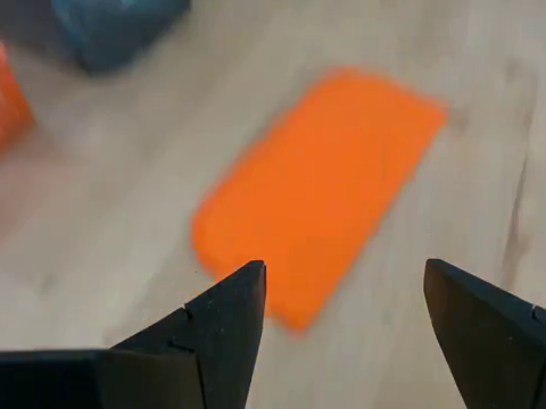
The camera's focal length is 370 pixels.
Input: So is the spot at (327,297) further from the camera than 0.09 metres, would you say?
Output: yes
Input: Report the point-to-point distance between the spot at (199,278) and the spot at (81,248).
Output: about 0.076 metres
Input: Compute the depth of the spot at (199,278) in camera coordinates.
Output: about 0.220 metres
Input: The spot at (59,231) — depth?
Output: about 0.239 metres
